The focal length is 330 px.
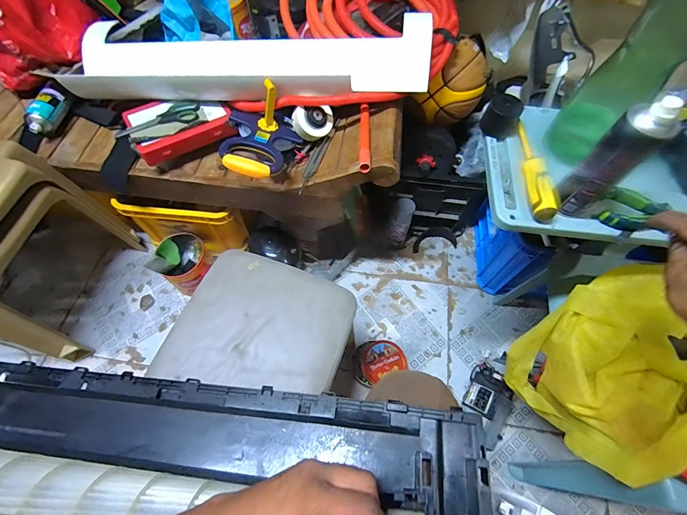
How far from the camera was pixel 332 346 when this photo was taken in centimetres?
57.0

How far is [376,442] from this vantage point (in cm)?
43.1

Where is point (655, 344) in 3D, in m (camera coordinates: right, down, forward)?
(0.479, 0.134, 0.508)

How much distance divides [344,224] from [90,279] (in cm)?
89.5

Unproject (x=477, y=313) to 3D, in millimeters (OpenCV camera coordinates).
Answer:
(436, 181, 1077)

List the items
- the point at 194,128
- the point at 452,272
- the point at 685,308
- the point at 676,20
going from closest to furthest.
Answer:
the point at 685,308, the point at 676,20, the point at 194,128, the point at 452,272

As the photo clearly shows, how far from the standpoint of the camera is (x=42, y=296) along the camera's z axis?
112.6cm

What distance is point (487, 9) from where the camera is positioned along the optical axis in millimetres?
1030

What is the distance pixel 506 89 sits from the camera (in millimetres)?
1115

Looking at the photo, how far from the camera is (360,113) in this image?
793 millimetres

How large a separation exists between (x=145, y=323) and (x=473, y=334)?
3.409 ft

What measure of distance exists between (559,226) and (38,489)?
2.248 feet

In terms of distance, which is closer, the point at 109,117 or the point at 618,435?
the point at 618,435

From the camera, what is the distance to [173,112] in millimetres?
811

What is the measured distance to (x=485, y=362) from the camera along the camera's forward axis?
2.949ft

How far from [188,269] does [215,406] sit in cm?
65.7

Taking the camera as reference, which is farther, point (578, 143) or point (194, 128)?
point (194, 128)

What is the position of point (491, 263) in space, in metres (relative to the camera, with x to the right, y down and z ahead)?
(0.457, 0.018, 1.024)

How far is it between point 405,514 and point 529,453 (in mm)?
765

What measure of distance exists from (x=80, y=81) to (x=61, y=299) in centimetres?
72.6

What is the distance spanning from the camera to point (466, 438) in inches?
16.97

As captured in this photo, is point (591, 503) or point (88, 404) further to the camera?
point (591, 503)

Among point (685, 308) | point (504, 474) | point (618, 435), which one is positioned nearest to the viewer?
point (685, 308)
